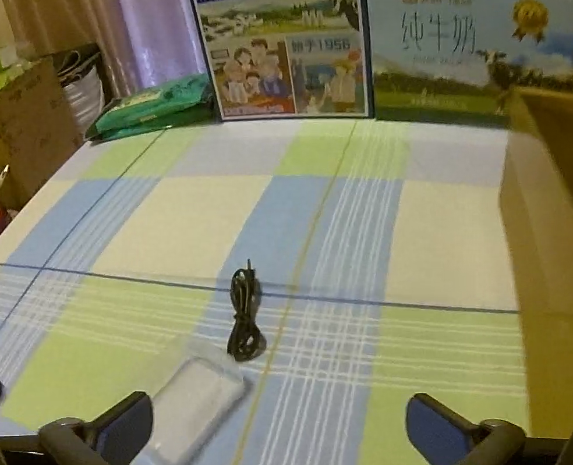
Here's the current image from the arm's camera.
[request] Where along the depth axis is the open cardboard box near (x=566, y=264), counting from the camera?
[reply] 20.6 centimeters
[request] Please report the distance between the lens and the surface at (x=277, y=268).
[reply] 38.6 centimeters
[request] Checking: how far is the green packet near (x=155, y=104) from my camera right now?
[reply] 63.2 centimeters
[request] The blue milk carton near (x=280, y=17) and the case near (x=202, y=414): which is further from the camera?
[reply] The blue milk carton
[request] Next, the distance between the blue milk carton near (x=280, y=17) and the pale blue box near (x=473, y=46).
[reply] 24.3 centimeters
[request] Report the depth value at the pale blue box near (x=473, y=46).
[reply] 47.6 centimeters
